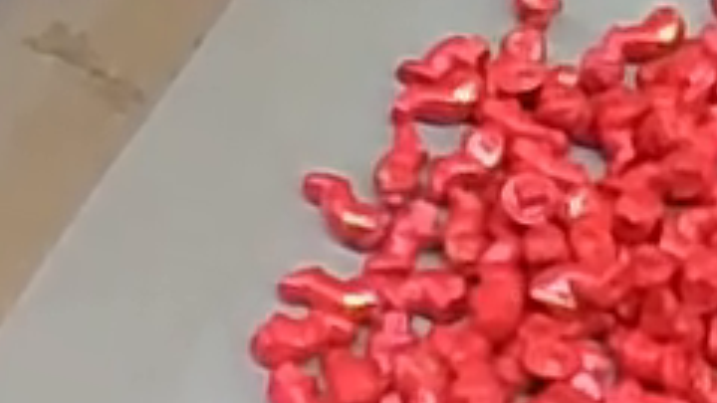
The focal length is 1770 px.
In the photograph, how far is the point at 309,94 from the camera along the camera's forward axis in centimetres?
35.2

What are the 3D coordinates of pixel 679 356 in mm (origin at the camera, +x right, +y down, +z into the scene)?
(55, 26, 310)

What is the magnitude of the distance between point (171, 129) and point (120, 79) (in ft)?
0.05

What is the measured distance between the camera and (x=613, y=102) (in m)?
0.34

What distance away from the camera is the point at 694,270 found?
317 millimetres

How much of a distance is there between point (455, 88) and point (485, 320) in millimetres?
55

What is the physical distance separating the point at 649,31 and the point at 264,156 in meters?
0.08

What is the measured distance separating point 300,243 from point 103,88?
0.05m

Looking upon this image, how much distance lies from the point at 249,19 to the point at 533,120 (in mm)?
62

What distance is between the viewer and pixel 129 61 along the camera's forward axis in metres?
0.35

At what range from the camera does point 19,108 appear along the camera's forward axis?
1.133ft

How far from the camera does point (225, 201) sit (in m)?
0.34

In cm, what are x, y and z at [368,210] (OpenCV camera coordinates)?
(0.2, 0.2, 33.0)

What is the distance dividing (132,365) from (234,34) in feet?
0.25

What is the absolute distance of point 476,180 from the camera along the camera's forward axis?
0.33 m

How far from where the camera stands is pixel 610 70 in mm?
344

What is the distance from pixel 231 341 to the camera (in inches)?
12.56

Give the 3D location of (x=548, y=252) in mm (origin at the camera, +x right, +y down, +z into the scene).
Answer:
(33, 9, 318)
